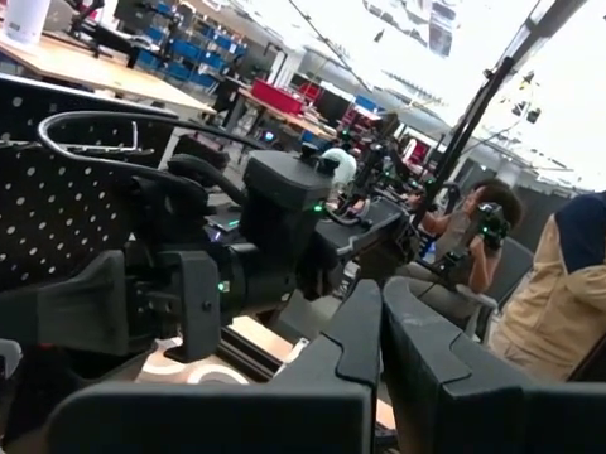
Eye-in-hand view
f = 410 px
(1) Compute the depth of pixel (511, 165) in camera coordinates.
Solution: 189.3 inches.
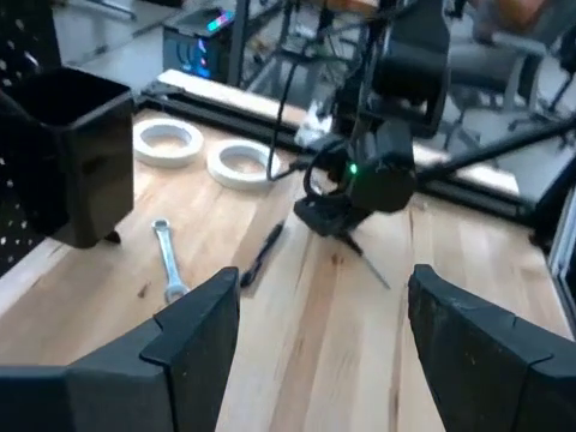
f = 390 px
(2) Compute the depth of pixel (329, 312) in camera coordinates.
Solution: 17.8 inches.
